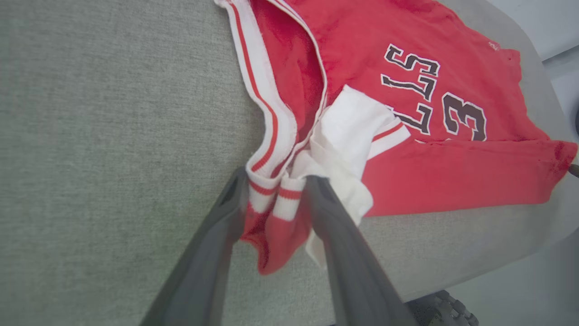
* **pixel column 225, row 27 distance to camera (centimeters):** 16.1
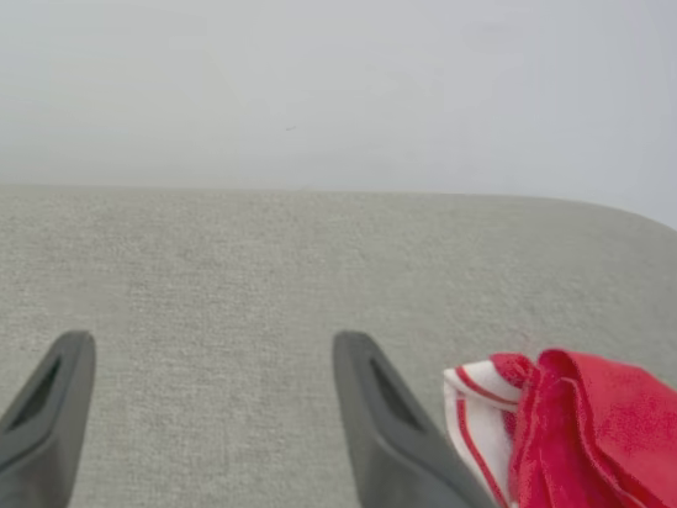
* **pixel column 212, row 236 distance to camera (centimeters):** 36.1
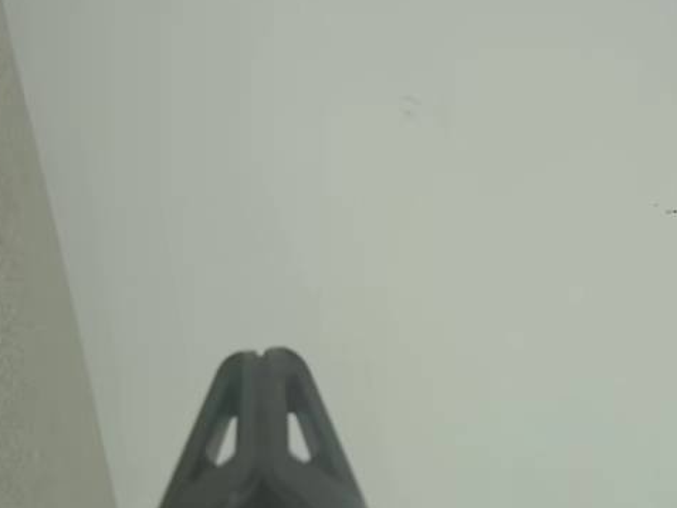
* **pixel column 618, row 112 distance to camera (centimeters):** 61.0
